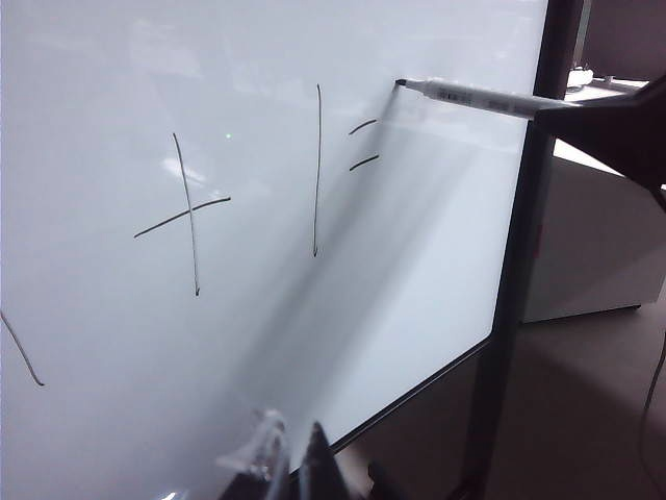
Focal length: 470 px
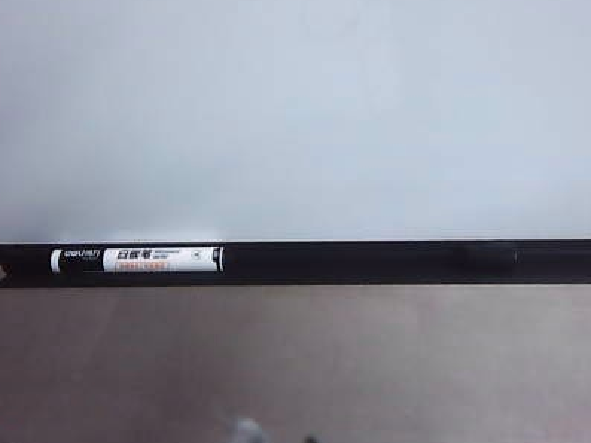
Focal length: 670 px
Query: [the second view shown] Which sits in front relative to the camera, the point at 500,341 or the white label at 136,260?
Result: white label at 136,260
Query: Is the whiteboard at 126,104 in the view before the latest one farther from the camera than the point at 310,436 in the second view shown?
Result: no
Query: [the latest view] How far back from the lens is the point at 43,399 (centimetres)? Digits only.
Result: 118.8
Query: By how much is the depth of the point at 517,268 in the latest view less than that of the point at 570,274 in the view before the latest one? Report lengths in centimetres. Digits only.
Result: 108.5
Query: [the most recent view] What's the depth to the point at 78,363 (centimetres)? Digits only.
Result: 125.2
